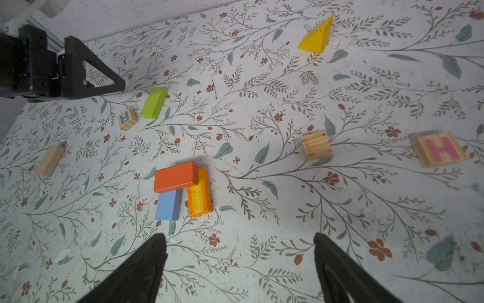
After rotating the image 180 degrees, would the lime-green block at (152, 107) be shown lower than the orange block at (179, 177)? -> yes
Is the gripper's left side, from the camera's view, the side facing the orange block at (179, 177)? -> yes
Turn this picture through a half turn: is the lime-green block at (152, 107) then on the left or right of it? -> right
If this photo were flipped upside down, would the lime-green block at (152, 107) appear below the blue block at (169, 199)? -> yes
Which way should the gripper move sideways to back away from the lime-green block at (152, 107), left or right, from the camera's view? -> right
